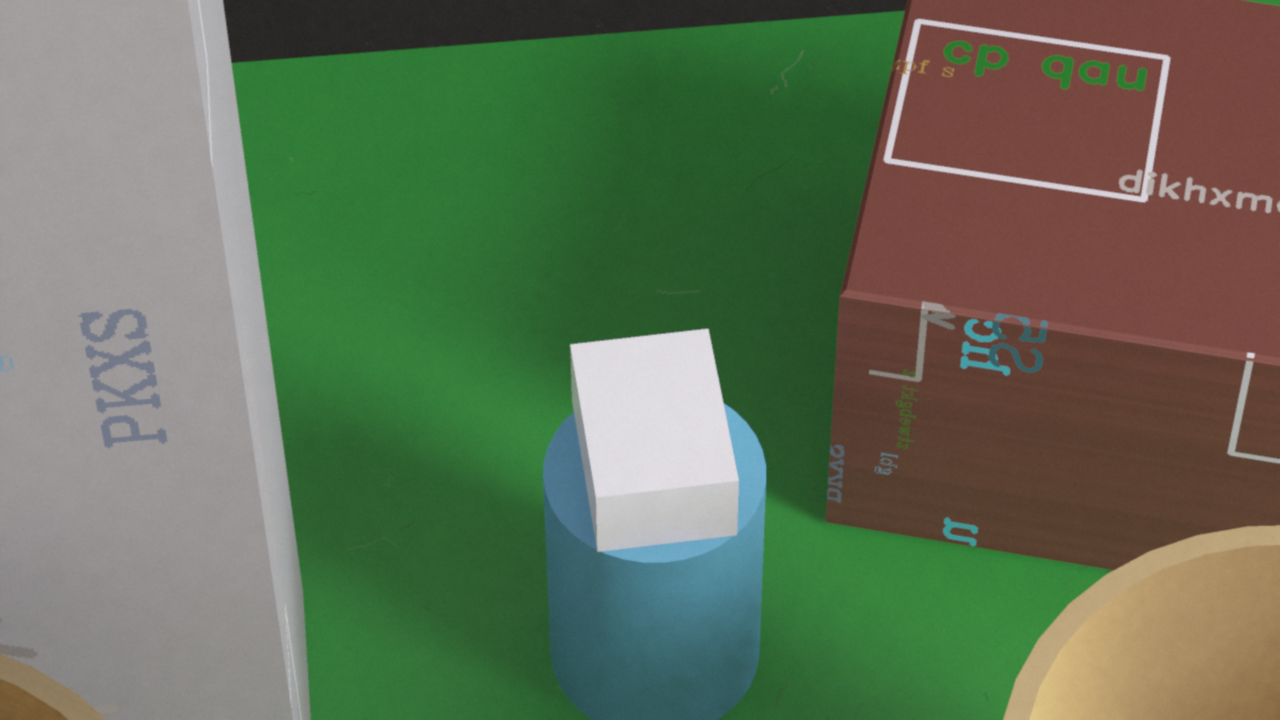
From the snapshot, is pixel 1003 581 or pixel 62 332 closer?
pixel 62 332

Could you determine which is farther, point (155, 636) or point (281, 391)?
point (281, 391)

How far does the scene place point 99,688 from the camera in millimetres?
451

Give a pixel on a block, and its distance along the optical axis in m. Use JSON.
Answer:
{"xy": [654, 440], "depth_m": 0.486}

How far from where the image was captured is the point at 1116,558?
537 mm

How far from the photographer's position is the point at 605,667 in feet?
1.678

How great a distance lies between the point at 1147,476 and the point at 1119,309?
0.104 feet

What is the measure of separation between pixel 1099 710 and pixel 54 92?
0.537ft

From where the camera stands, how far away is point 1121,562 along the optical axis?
53.8cm

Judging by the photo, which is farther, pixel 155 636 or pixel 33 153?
pixel 155 636

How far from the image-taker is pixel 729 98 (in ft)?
1.974

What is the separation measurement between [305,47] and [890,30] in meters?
0.284

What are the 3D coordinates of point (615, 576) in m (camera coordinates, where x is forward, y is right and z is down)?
(0.493, -0.003, 0.030)

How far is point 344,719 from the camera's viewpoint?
525 mm

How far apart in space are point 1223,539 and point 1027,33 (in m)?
0.113

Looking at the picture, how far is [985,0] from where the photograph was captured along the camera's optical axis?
0.538 m

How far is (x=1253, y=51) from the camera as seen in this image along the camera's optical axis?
53.2 centimetres

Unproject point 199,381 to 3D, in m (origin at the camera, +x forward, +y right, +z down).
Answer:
(0.406, -0.050, 0.002)
